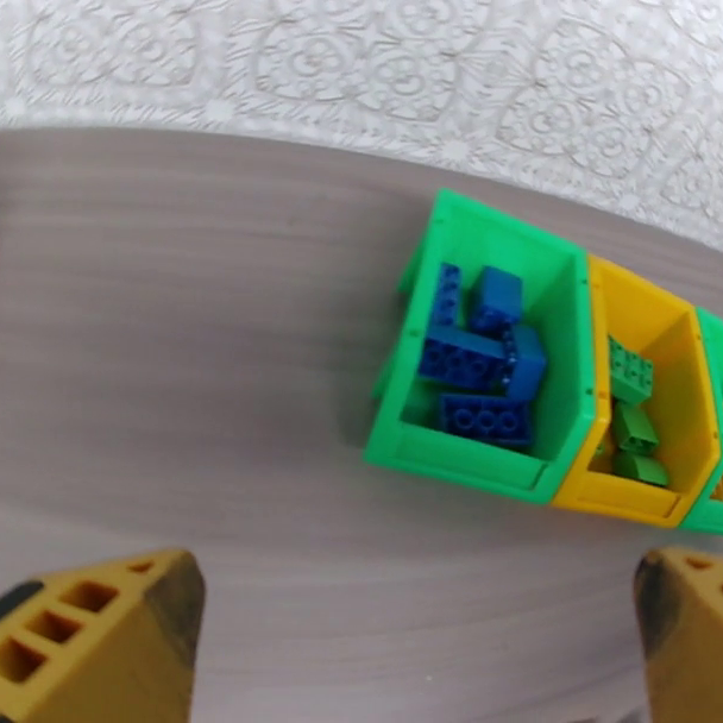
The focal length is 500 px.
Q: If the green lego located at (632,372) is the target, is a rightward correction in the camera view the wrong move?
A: no
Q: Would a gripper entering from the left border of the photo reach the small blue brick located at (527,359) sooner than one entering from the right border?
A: no
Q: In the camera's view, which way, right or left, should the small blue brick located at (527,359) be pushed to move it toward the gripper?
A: left
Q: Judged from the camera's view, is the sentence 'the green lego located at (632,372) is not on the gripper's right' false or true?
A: false
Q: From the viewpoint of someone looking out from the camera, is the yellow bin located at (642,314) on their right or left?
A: right
